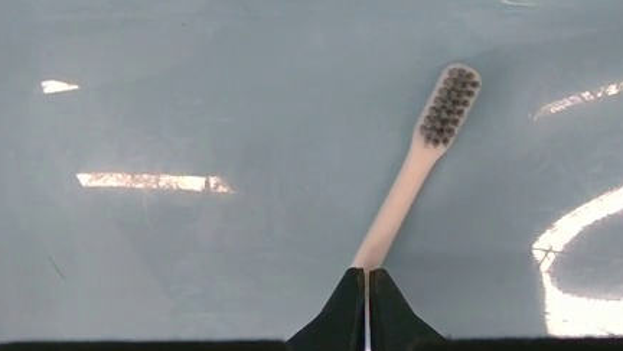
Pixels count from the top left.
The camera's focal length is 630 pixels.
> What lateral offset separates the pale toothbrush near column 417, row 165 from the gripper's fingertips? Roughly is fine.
Right 13 mm
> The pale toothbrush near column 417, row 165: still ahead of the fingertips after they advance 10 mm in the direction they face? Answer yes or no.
Yes
